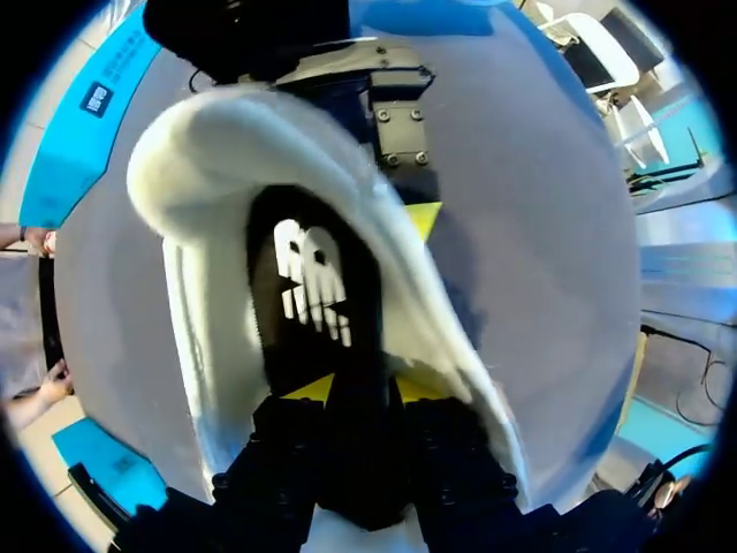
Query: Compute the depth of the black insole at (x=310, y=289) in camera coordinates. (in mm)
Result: Maybe 106 mm.
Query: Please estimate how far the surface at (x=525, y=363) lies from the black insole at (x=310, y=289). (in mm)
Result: About 159 mm.
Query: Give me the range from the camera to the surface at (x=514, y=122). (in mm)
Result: Around 140 mm.
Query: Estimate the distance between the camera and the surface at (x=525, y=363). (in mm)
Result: The surface at (x=525, y=363) sits about 145 mm away.
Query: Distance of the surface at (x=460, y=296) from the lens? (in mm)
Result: It's about 145 mm away.
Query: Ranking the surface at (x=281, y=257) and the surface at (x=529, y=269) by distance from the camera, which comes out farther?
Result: The surface at (x=529, y=269), by depth.
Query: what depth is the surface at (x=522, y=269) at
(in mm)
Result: Its depth is about 143 mm.
